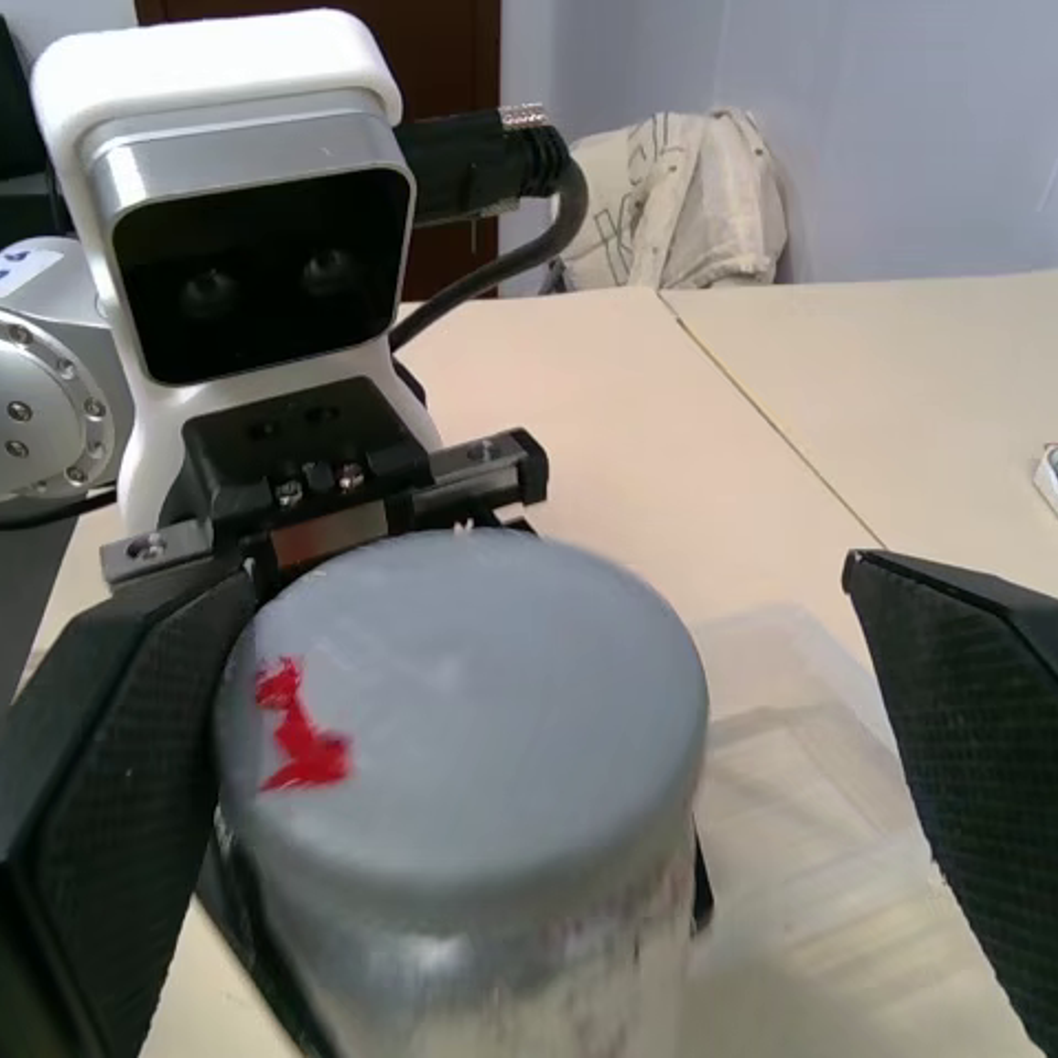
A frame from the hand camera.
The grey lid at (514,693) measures 0.044 m across.
